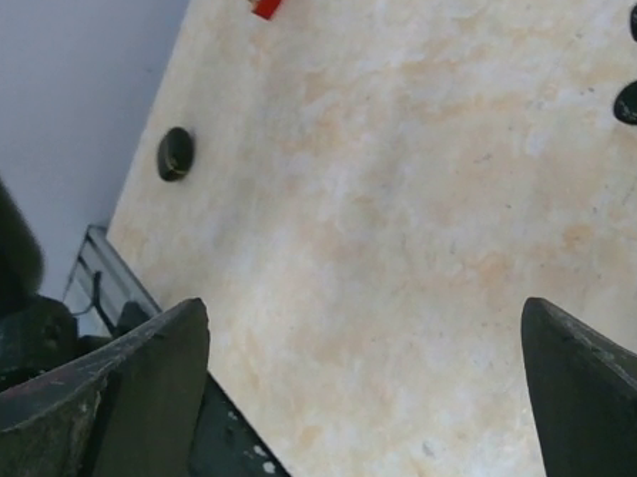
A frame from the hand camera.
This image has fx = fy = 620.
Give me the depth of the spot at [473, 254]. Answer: 0.320m
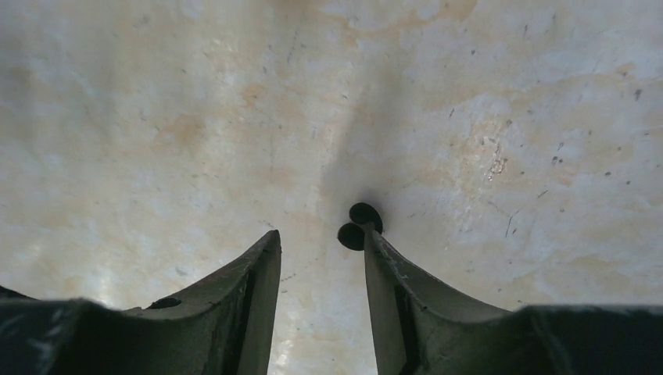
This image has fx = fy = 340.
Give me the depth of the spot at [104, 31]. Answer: 0.190m
